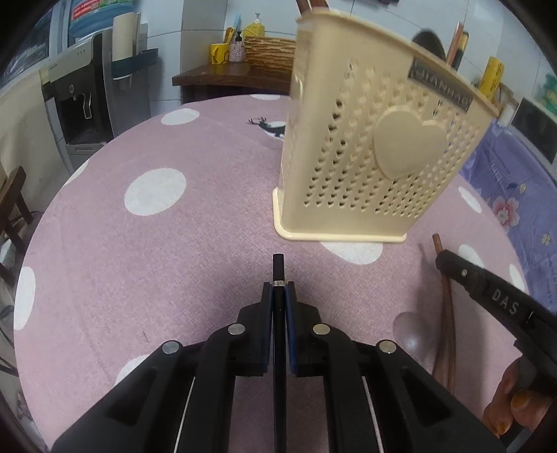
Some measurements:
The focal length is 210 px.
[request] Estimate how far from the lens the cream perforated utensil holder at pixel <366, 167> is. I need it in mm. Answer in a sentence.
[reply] The range from the camera to the cream perforated utensil holder at pixel <366, 167> is 115 mm.
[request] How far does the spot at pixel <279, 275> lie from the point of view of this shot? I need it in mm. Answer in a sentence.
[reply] Seen from the camera, the spot at pixel <279, 275> lies at a depth of 129 mm.
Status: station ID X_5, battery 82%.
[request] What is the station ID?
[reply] The station ID is X_5.
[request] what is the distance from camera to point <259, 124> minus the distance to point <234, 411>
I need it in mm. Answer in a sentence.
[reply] Along the viewing axis, point <259, 124> lies beyond point <234, 411> by 203 mm.
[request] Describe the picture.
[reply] A cream perforated container with a heart shape on its side stands on a pink table covering with white dots, with black gripper parts in front and a hand holding another gripper at the right.
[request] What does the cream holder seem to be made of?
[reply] It seems to be made of plastic.
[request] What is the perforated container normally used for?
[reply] Holding kitchen utensils
